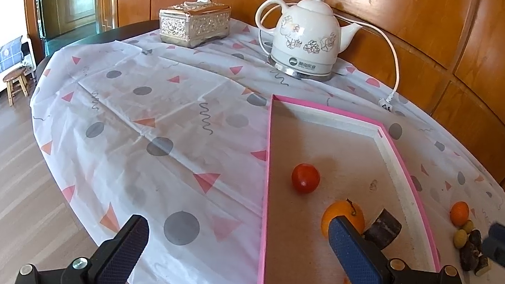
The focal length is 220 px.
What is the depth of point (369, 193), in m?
0.225
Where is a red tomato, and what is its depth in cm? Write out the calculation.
Position in the image: (304, 175)
Edge pixels: (305, 163), (305, 193)
Size in the image = 193 - 163 = 30 px
Real size ~ 2.9 cm
Distance = focal length * real size / size in the image = 220 * 2.9 / 30 = 21.3 cm
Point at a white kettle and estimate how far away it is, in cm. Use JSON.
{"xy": [310, 37], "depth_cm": 37.3}
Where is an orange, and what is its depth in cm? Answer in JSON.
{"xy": [356, 212], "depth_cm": 16.3}
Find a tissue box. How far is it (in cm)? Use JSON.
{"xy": [188, 24], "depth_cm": 44.1}
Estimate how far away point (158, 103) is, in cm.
29.9
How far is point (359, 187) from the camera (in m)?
0.230
